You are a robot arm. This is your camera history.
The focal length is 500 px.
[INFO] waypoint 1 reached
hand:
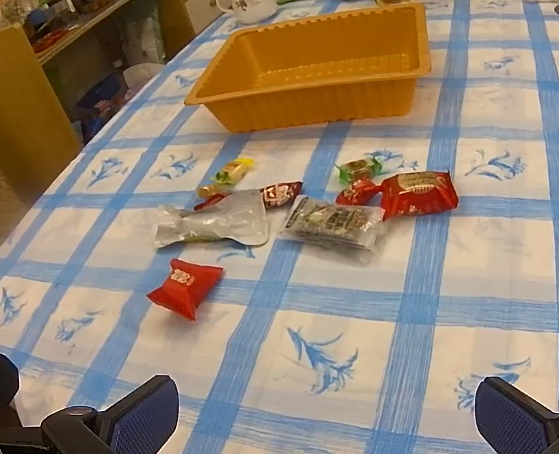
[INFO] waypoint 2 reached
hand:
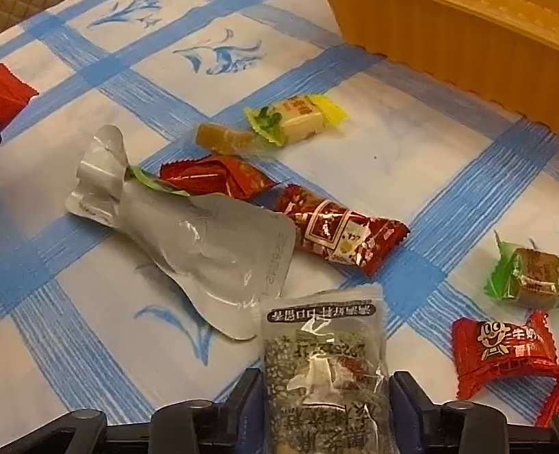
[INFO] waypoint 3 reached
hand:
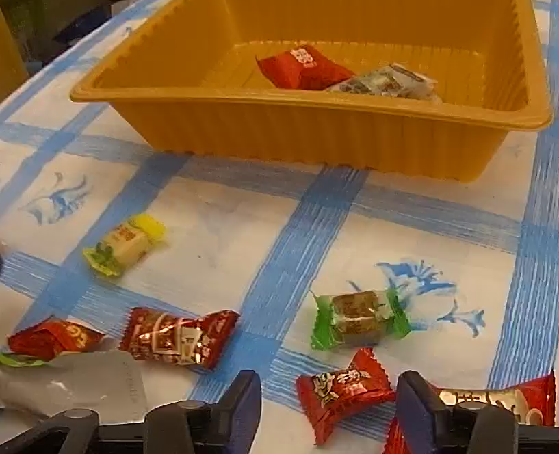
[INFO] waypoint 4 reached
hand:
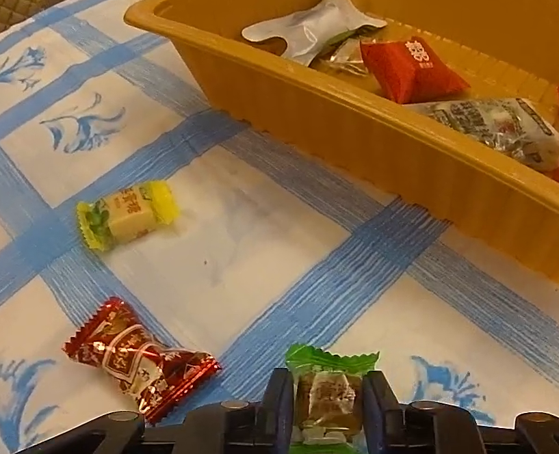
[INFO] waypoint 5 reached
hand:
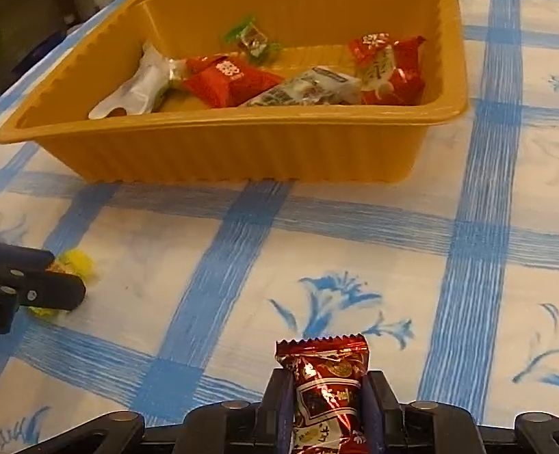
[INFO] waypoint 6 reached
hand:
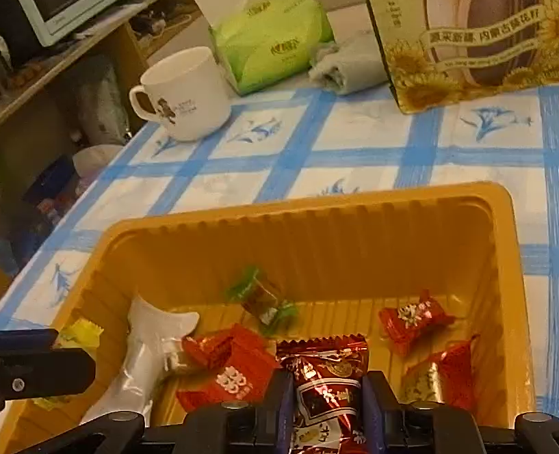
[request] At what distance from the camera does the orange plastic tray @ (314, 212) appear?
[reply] Around 301mm.
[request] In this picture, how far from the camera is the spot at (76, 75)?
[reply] Around 1232mm.
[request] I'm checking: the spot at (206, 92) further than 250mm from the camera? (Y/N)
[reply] Y.
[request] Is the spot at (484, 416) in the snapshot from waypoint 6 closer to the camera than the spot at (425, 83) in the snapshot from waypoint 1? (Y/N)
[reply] Y.
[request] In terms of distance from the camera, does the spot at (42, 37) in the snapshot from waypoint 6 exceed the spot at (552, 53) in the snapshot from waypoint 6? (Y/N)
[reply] Y.
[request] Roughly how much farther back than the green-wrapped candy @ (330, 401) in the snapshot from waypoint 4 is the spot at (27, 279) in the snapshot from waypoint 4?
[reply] Around 90mm.
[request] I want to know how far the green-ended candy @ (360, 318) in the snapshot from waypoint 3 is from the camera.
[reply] Around 215mm.
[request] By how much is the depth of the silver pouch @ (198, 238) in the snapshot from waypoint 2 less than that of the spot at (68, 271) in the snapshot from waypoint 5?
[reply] 76mm.
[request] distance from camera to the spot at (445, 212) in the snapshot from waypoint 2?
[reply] Around 215mm.
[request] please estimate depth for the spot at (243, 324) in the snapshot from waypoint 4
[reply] Around 196mm.
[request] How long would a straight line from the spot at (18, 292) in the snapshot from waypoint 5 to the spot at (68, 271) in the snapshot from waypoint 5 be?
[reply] Around 64mm.
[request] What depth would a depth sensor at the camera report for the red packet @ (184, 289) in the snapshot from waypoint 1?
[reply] Around 407mm.
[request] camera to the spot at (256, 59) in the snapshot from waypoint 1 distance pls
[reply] Around 715mm.
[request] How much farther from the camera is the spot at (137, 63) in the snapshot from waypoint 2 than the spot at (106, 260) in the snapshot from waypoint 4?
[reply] 94mm.
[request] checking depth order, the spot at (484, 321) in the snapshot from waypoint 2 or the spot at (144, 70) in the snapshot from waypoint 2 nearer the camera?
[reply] The spot at (484, 321) in the snapshot from waypoint 2.
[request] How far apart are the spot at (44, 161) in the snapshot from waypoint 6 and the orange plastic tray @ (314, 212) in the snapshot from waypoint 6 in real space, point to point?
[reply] Around 1246mm.
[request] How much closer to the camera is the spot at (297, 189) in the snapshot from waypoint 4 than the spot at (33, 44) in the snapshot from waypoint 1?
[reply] 910mm.
